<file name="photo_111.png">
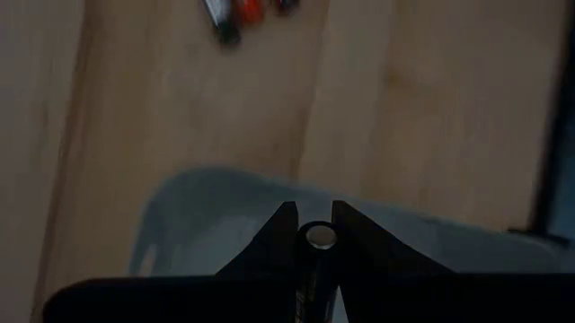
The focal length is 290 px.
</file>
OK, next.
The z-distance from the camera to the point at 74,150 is sixteen centimetres.
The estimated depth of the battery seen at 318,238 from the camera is eight centimetres.
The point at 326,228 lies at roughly nine centimetres from the camera.
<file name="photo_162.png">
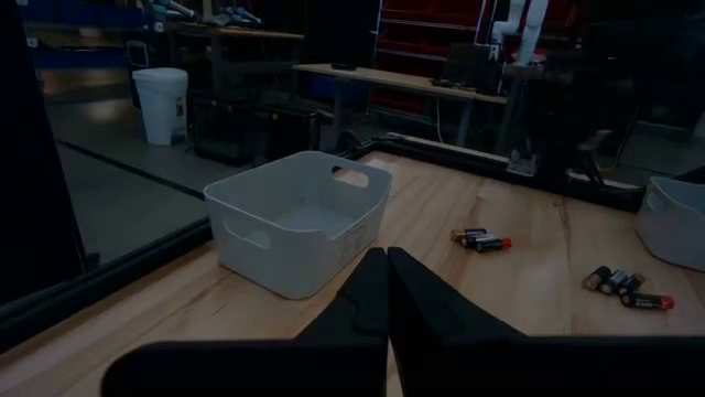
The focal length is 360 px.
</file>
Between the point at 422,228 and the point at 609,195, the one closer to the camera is the point at 422,228.
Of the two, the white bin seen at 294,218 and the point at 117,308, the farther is the white bin seen at 294,218.
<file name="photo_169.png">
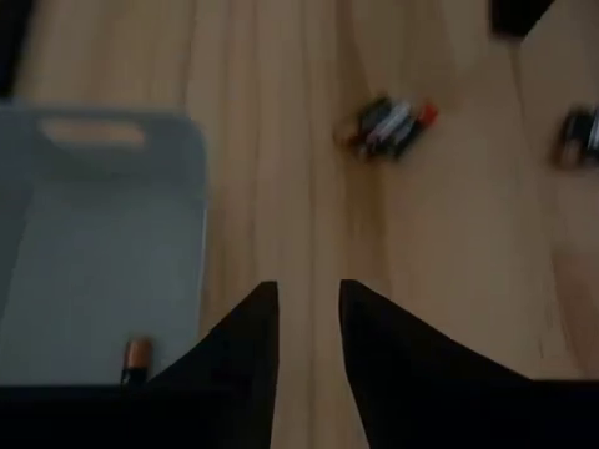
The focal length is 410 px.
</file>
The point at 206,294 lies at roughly twenty-five centimetres from the camera.
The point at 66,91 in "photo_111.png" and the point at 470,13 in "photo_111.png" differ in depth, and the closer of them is the point at 66,91 in "photo_111.png".
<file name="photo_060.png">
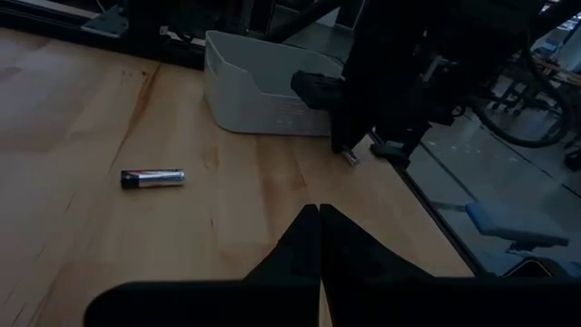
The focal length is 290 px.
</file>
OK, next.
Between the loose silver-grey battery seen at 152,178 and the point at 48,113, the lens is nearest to the loose silver-grey battery seen at 152,178.
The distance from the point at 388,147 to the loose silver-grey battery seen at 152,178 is thirty-three centimetres.
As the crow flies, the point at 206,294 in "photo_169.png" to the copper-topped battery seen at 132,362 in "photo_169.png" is six centimetres.
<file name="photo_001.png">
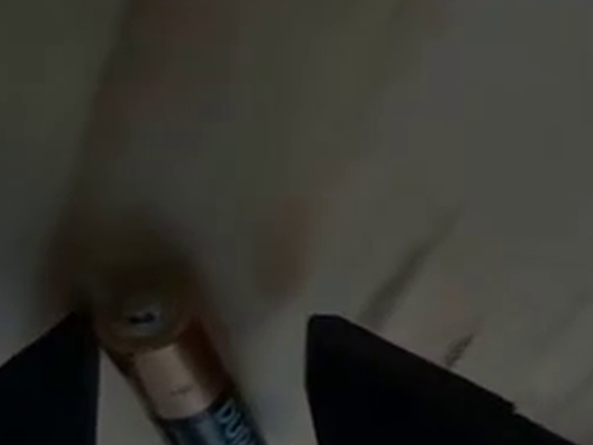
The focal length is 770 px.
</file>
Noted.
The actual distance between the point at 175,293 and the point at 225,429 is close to two centimetres.
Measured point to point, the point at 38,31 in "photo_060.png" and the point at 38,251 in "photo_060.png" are forty centimetres apart.
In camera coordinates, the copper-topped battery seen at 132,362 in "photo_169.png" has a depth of twenty-three centimetres.
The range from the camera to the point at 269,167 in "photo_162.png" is forty-three centimetres.
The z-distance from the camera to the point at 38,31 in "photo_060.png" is forty-one centimetres.
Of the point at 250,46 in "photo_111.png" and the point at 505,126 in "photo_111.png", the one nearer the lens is the point at 250,46 in "photo_111.png".
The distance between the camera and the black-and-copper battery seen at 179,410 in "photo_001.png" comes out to ten centimetres.
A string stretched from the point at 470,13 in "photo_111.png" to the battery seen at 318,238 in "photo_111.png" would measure twenty-two centimetres.
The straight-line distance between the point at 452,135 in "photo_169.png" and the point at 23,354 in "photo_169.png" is thirty-two centimetres.
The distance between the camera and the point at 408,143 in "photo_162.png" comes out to eighty-three centimetres.
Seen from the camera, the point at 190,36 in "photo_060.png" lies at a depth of fifty-two centimetres.
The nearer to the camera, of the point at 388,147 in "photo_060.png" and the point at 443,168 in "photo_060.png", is the point at 388,147 in "photo_060.png".
